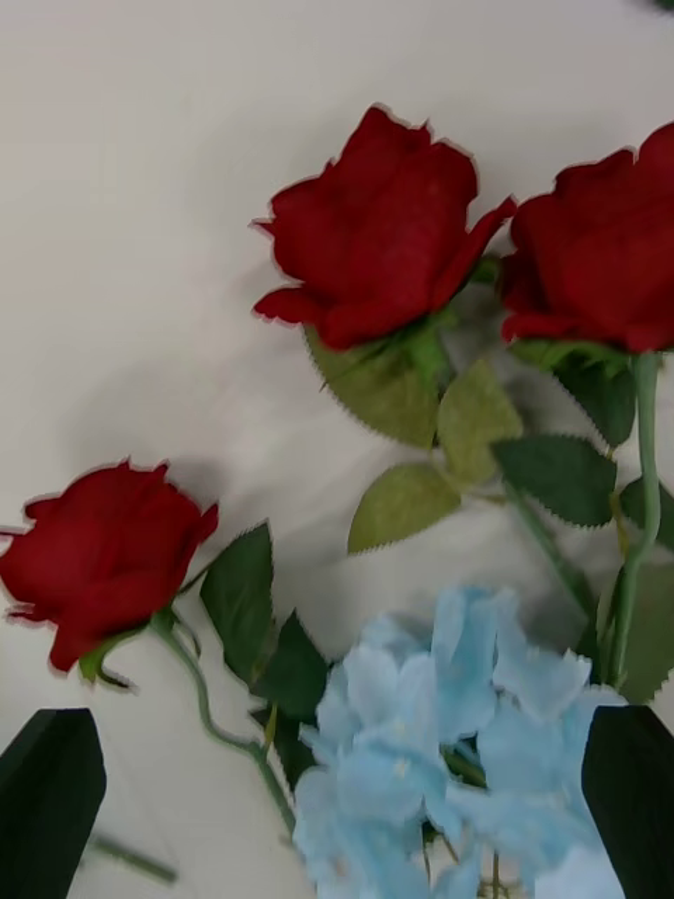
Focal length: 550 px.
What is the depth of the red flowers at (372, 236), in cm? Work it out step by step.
True size ≈ 7.4 cm
Edge pixels: (286, 321), (460, 152)
Size in the image = √((460 - 286)² + (321 - 152)²) = 243 px
Depth = focal length × true size / size in the image = 550 × 7.4 / 243 = 16.7 cm
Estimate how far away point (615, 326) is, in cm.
15.6
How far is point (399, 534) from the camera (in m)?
0.233
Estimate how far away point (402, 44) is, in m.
0.206
